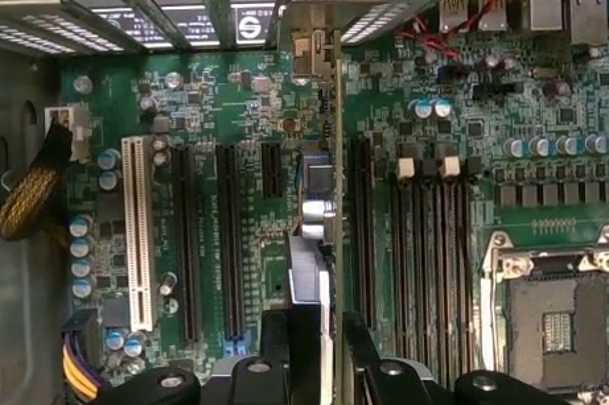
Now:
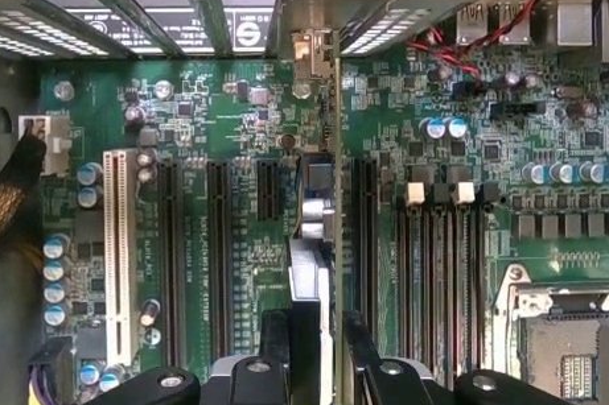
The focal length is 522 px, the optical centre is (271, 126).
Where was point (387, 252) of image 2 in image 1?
[382, 223]
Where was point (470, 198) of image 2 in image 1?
[456, 171]
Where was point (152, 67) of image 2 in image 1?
[162, 61]
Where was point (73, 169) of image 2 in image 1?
[93, 155]
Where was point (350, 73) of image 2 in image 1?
[344, 60]
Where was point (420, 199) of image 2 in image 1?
[410, 174]
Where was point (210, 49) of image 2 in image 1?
[216, 42]
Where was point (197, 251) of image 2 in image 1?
[209, 227]
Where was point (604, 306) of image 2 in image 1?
[580, 267]
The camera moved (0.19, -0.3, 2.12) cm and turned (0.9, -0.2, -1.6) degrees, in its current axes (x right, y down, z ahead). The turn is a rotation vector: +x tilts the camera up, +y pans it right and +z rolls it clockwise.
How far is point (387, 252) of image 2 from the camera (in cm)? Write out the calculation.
Match in image 1: (382, 223)
Lens distortion: small
With the camera's turn undone = (382, 223) rotated by (-0.9, 0.2, 1.6) degrees = (381, 235)
Disparity in y = 235 − 252 = -17 px
Pixels from centre = 235 − 126 = 109 px
Depth = (focal length × move down − pixels from centre × move ahead) / disparity = (522 × (-0.3) − 109 × 2.12) / (-17) = (-156.6 − 231.08) / (-17) = -387.68 / (-17) = 22.8 cm
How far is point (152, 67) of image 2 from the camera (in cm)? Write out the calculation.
Match in image 1: (162, 61)
Lens distortion: small
With the camera's turn undone = (162, 61) rotated by (-0.9, 0.2, 1.6) degrees = (166, 66)
Disparity in x = 166 − 152 = 14 px
Pixels from centre = 166 − 271 = -105 px
Depth = (focal length × move right − pixels from centre × move ahead) / disparity = (522 × 0.19 − (-105) × 2.12) / 14 = (99.18 − (-222.6)) / 14 = 321.78 / 14 = 23.0 cm
